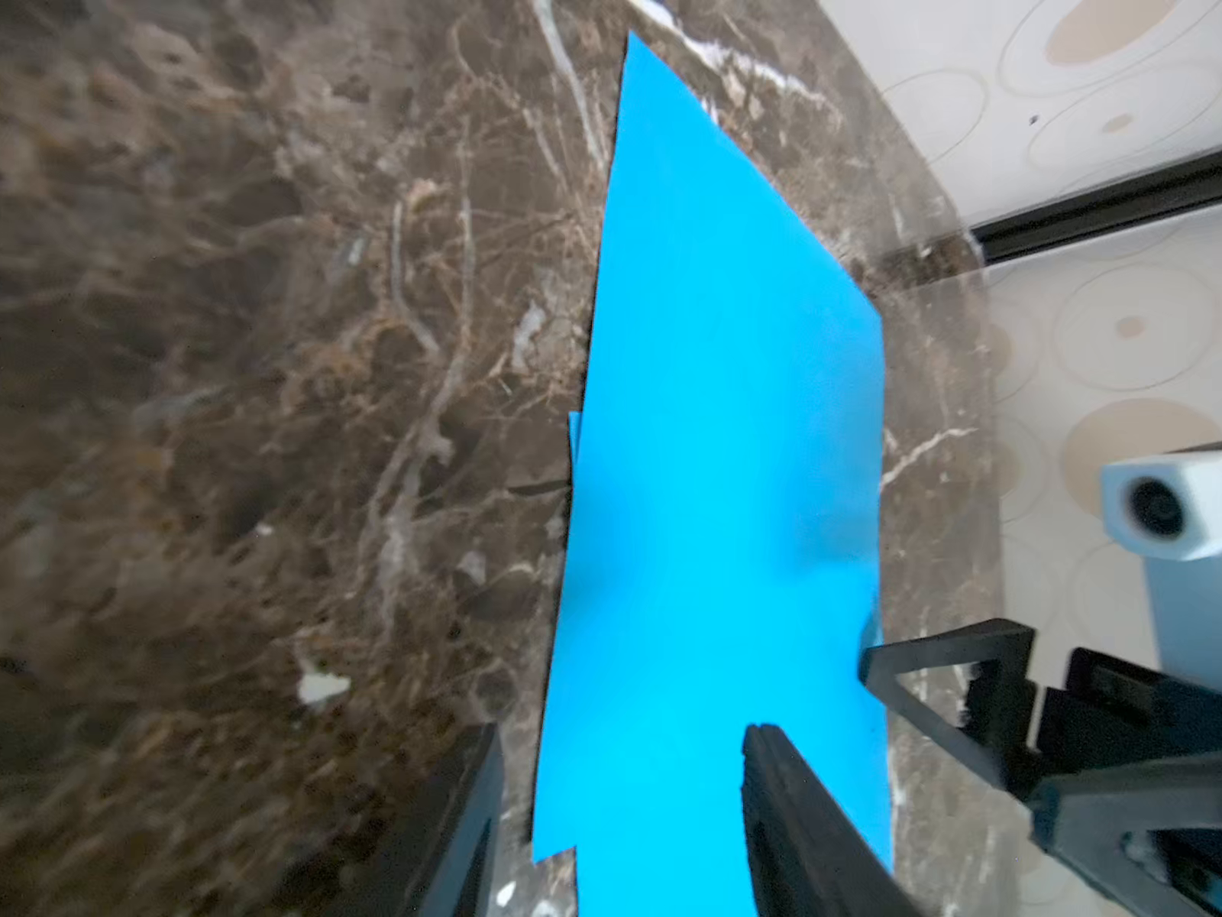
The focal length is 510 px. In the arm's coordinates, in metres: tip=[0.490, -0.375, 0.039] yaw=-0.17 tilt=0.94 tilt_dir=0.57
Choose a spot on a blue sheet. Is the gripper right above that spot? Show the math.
Blue sheet: pixel (725, 510)
Going straight down, the gripper lands at: (548, 718)
Error right in the picture ≈ 0.067 m
Error up in the picture ≈ 0.042 m
Picture right, in the arm's axes = (cos(yaw), sin(yaw)) = (cos(-0.17), sin(-0.17)) = (0.986, -0.169)
Picture up, in the arm's axes = (-sin(yaw), cos(yaw)) = (0.169, 0.986)
Move = error right · picture right + error up · picture up = 0.067 · (0.986, -0.169) + 0.042 · (0.169, 0.986) = (0.073, 0.030) m
Target = tip + move = (0.490, -0.375) + (0.073, 0.030) = (0.563, -0.345) m
Length of the move = √(0.073² + 0.030²) = 0.079 m
Lined up (within 0.02 m)? 0.079 ≥ 0.02, so no
